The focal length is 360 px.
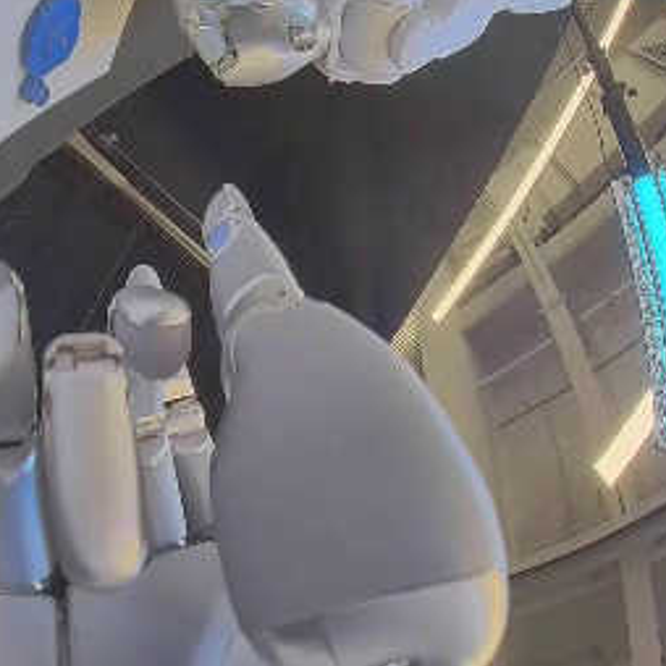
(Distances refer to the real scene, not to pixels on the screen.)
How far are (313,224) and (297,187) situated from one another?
12.0cm

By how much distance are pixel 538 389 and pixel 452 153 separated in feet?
6.387

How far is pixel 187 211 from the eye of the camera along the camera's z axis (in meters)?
0.947

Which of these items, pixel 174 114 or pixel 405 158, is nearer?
pixel 174 114

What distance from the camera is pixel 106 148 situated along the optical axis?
2.540ft

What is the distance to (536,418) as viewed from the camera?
2530 mm

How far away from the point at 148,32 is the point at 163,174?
0.579 meters

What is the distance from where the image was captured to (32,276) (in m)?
0.563

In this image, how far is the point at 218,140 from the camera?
0.978m

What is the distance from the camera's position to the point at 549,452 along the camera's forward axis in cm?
239.5

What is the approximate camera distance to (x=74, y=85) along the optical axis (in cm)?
26.1

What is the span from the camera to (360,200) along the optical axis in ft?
4.037

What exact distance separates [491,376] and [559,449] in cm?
70.4

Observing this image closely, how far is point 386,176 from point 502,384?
205.8 cm

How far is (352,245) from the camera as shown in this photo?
129.0 cm

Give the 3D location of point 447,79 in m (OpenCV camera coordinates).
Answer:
(0.443, -0.718, 1.150)

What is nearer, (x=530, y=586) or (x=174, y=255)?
(x=174, y=255)

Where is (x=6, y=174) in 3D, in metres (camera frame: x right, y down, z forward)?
(-0.297, -0.124, 0.220)

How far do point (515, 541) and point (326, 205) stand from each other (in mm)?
2315

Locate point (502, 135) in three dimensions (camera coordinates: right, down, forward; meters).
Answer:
(0.708, -0.622, 1.296)

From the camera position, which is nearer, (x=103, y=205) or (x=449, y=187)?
(x=103, y=205)

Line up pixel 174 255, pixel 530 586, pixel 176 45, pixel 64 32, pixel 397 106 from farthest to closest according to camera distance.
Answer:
pixel 530 586 → pixel 397 106 → pixel 174 255 → pixel 176 45 → pixel 64 32

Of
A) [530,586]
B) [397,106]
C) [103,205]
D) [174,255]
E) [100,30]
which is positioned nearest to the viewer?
[100,30]
